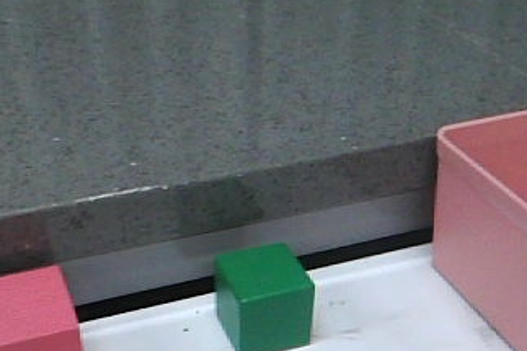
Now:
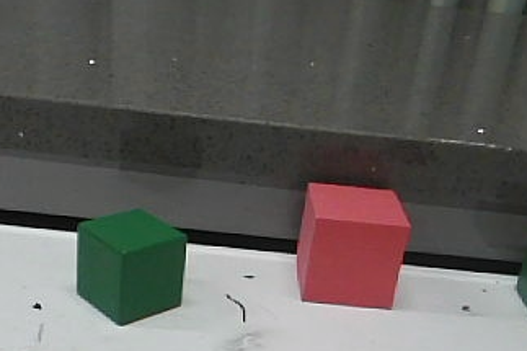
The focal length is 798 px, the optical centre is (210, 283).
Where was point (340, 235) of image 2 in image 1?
out of view
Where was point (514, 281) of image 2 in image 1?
[213, 304]
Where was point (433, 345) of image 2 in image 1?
out of view
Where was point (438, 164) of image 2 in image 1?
[97, 221]
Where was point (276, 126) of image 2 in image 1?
out of view
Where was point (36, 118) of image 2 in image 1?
out of view
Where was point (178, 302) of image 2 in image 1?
out of view
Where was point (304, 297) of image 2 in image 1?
out of view
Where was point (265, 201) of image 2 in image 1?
out of view
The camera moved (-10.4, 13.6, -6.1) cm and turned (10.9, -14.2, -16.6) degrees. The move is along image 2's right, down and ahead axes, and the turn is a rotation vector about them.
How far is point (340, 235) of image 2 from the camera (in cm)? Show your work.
Same point in image 1: out of view, so can't triangulate
Depth ≈ 50.0 cm
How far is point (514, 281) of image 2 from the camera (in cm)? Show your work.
Same point in image 1: (213, 304)
Lens distortion: small
Corrected for the turn = (213, 304) rotated by (-10.9, 14.2, 16.6) degrees = (386, 490)
Disparity in y = 490 - 281 = 209 px
Pixels from centre = 490 - 283 = 207 px
Depth = (focal length × move down - pixels from centre × move ahead) / disparity = (798 × 13.6 - 207 × (-6.1)) / 209 = (10852.8 - (-1262.7)) / 209 = 12115.5 / 209 = 58.0 cm
